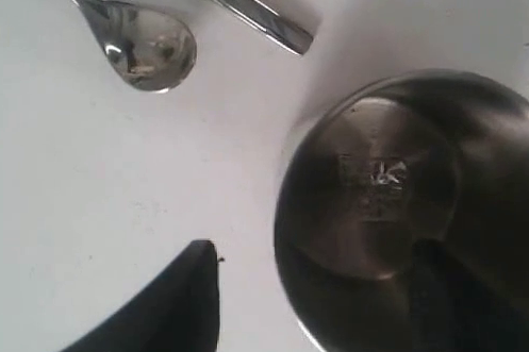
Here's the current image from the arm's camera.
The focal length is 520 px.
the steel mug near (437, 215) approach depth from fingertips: 8.3 centimetres
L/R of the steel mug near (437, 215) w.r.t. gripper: right
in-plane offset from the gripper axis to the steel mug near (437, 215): right by 5.0 centimetres, then down by 3.0 centimetres
